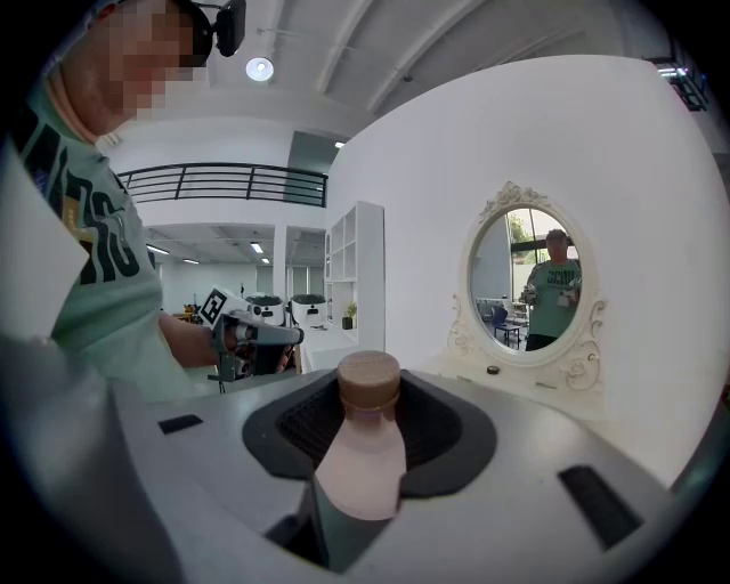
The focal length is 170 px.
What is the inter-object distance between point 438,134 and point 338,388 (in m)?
1.305

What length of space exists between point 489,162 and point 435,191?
14.10 inches

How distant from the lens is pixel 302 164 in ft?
11.579

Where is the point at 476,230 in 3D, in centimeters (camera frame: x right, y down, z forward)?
(47.8, -25.8, 67.1)

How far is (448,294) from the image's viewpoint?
84.5 centimetres

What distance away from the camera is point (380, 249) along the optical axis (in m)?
1.427

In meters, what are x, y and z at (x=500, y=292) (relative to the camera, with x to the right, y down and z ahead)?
(0.563, 0.015, 0.633)

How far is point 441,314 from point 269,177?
4121 millimetres

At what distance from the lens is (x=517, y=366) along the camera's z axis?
509 mm

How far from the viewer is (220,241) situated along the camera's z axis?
3.511m

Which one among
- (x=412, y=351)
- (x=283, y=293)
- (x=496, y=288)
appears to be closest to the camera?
(x=496, y=288)

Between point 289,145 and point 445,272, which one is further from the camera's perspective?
point 289,145

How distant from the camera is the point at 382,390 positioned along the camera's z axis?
0.086 metres

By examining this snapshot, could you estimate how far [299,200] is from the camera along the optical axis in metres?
3.307

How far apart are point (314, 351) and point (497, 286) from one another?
45.86 inches

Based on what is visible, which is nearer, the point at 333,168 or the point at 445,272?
the point at 445,272

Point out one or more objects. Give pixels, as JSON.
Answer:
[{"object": "small bottle", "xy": [363, 456]}]

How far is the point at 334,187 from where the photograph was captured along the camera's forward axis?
9.354 feet
